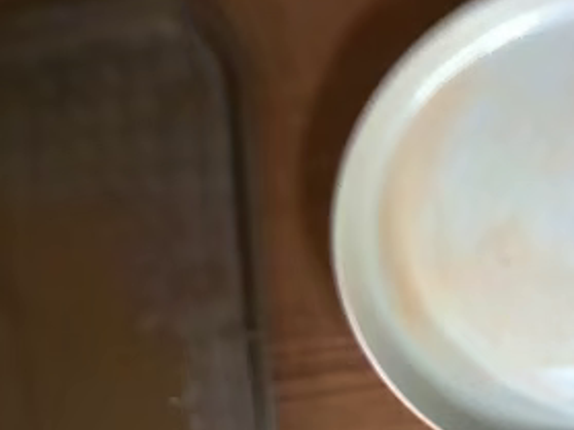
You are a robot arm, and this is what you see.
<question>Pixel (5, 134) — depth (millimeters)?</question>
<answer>321 mm</answer>
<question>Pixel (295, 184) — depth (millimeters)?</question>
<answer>294 mm</answer>
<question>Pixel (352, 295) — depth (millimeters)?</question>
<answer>274 mm</answer>
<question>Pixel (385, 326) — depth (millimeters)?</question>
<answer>279 mm</answer>
